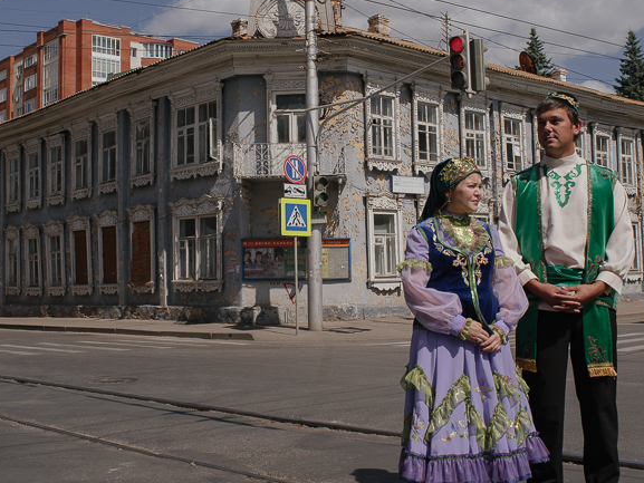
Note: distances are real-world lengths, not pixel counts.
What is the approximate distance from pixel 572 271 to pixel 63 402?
664 centimetres

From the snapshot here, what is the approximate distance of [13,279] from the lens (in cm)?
3425

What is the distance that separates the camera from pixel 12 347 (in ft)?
58.3

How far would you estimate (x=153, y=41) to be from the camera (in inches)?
2923

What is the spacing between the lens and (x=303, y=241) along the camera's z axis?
23406 mm

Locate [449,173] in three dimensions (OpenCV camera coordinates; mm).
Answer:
(638, -344, 4127)

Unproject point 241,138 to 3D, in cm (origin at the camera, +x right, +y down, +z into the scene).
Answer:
(-235, -300, 2378)

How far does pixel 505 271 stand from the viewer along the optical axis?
400 centimetres

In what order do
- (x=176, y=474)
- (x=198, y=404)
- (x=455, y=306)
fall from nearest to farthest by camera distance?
(x=455, y=306) < (x=176, y=474) < (x=198, y=404)

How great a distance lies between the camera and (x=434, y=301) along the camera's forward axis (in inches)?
153

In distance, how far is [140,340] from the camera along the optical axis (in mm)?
19650

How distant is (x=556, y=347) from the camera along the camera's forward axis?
4.09 meters

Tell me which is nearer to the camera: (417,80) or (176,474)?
(176,474)

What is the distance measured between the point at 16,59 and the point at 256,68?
5769cm

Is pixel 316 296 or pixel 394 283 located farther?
pixel 394 283

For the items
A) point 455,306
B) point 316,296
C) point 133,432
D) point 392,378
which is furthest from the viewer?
point 316,296

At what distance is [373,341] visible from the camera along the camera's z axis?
1836 centimetres

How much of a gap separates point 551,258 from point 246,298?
19.7 metres

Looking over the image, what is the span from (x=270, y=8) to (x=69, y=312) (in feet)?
44.5

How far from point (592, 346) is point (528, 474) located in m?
0.70

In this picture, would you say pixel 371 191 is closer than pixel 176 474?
No

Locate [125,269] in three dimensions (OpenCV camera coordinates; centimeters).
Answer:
(-662, 93, 2756)

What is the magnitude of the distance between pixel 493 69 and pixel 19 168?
19980 millimetres
